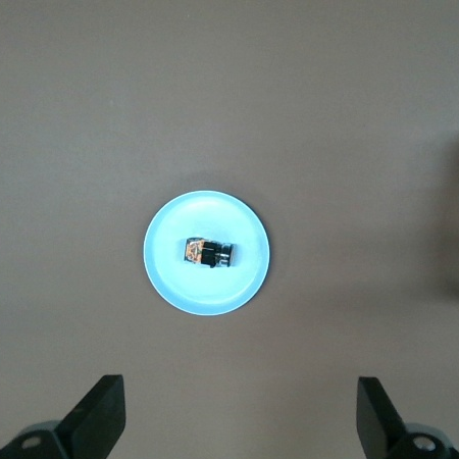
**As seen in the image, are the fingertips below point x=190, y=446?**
No.

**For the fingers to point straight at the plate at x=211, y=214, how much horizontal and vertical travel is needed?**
7.1 cm to the left and 7.6 cm up should do it.

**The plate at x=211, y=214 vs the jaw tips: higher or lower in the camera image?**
The plate at x=211, y=214 is higher in the camera image.

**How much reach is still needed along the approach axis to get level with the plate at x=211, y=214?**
Roughly 43.5 cm ahead of the tips.

